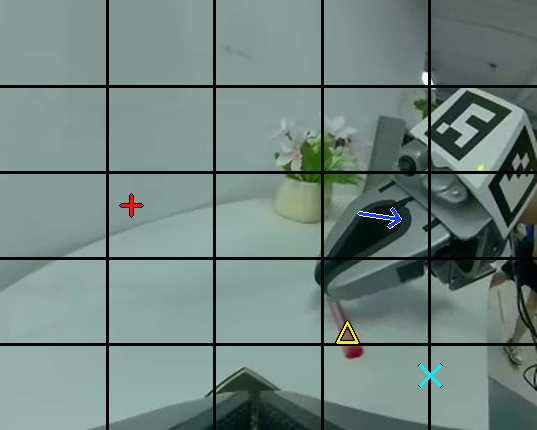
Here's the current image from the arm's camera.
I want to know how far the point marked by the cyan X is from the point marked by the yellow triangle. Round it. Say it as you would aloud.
Nine centimetres

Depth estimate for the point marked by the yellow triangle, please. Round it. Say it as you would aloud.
Twenty centimetres

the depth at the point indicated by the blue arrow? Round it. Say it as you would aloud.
Twenty centimetres

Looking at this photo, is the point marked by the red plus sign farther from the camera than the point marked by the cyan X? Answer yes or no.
Yes

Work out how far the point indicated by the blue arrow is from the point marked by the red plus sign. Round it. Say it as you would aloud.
Thirty-nine centimetres

